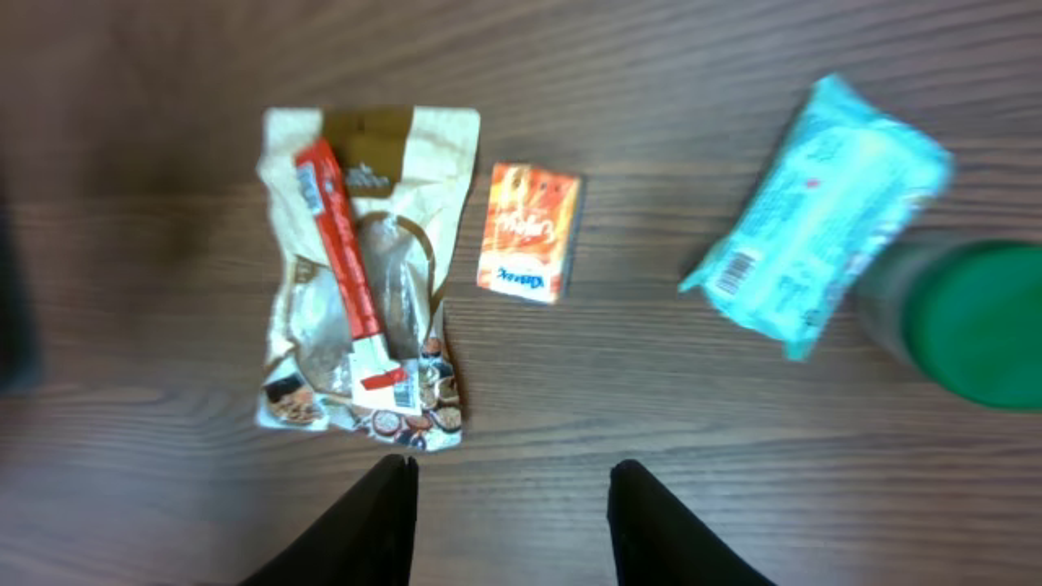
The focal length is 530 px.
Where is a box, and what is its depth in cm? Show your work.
Location: (533, 230)
Endpoints: (519, 297), (539, 169)
Apparent size = sqrt((539 - 519)^2 + (297 - 169)^2) = 130 px
Physical size ≈ 7.6 cm
Distance = focal length * physical size / apparent size = 530 * 7.6 / 130 = 31.0 cm
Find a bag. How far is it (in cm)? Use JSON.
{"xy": [401, 277], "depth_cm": 34.2}
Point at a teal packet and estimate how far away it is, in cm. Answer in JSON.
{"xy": [823, 214], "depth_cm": 26.6}
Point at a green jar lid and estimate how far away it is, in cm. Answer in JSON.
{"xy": [976, 323], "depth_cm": 20.3}
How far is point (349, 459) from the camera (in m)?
0.41
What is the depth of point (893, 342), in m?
0.24
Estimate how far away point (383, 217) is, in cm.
32.6
